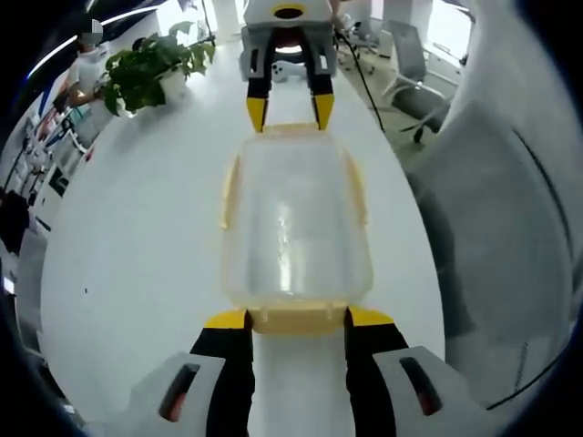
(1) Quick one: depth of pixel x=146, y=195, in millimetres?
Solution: 265 millimetres
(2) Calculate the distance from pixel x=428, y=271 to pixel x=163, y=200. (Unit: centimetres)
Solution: 39.2 centimetres
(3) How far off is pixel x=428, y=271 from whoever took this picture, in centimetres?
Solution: 18.9 centimetres
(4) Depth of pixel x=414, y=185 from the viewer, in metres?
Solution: 0.256 metres
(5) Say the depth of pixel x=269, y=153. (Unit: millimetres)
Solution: 242 millimetres
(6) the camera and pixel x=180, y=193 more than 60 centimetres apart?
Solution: no
